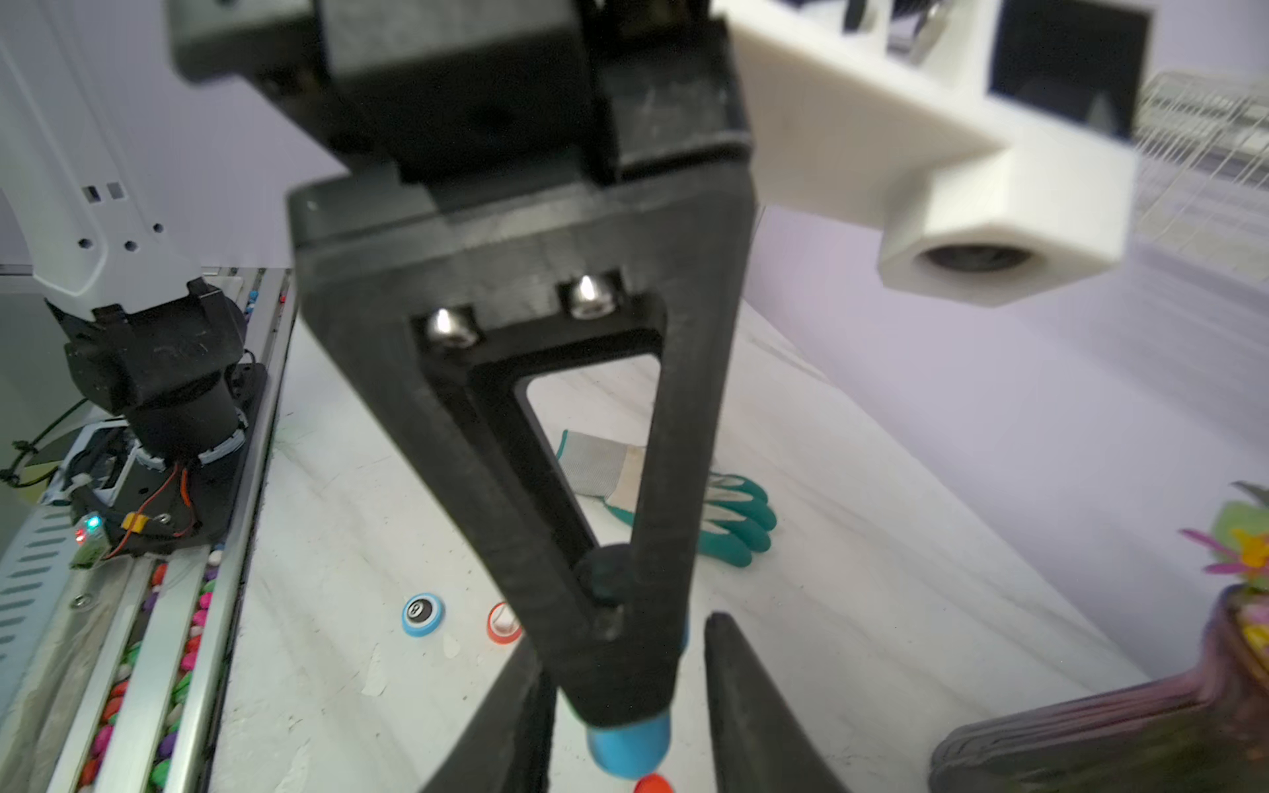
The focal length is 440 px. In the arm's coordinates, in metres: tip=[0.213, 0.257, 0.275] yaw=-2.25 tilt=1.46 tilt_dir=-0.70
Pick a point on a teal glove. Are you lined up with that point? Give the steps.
Teal glove: pixel (733, 516)
Going straight down, the gripper lands at: (630, 640)
Offset right in the image ≈ 0.150 m
Offset up in the image ≈ 0.239 m
Image right, in the arm's axes = (cos(yaw), sin(yaw)) = (cos(-2.25), sin(-2.25)) = (-0.628, -0.778)
Image up, in the arm's axes = (-sin(yaw), cos(yaw)) = (0.778, -0.628)
Move = offset right × image right + offset up × image up = 0.150 × (-0.628, -0.778) + 0.239 × (0.778, -0.628) = (0.092, -0.267) m
Target = tip + move = (0.213, 0.257) + (0.092, -0.267) = (0.305, -0.010) m
Distance to move = √(0.092² + (-0.267)²) = 0.282 m
Lined up (within 0.02 m)? 0.282 ≥ 0.02, so no
